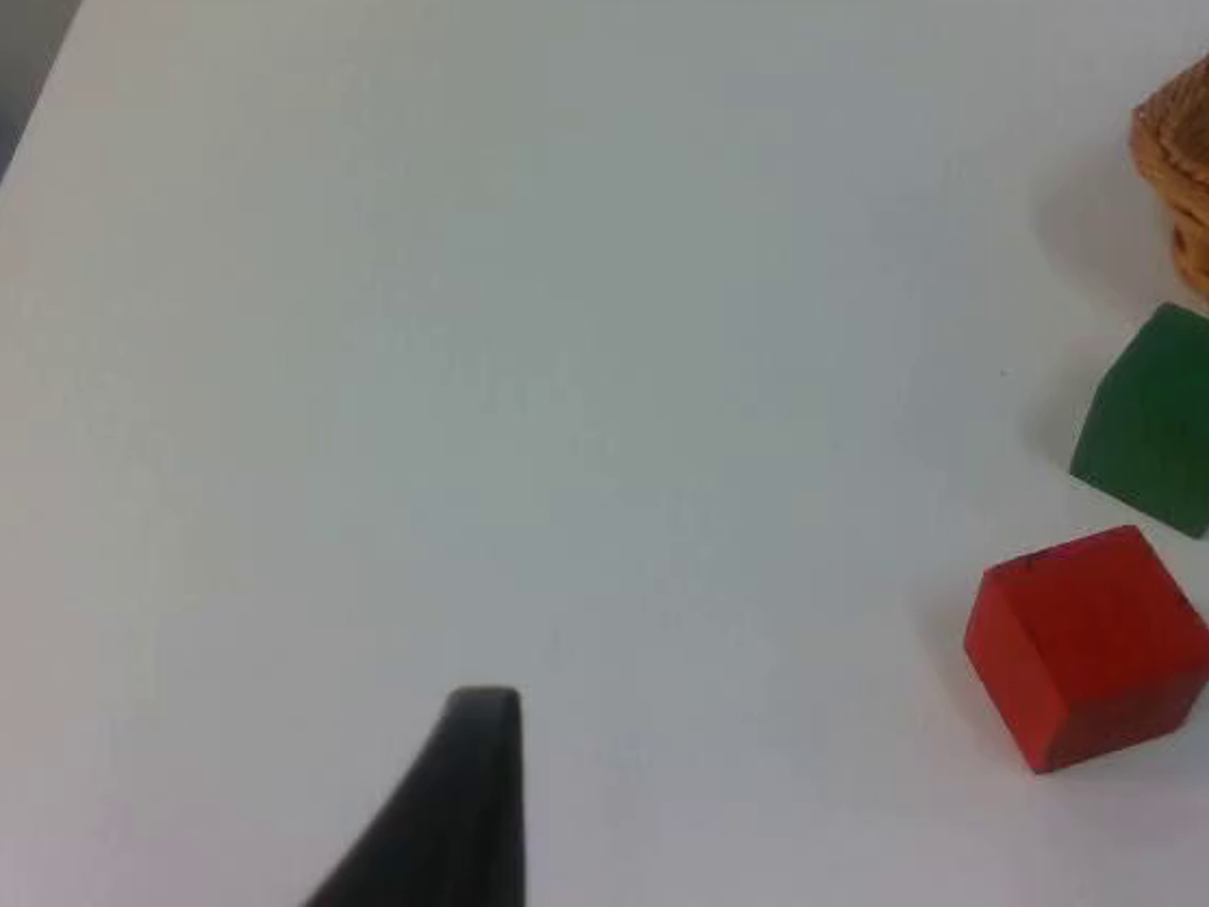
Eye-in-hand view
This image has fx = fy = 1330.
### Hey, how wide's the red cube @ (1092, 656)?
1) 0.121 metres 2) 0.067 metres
2

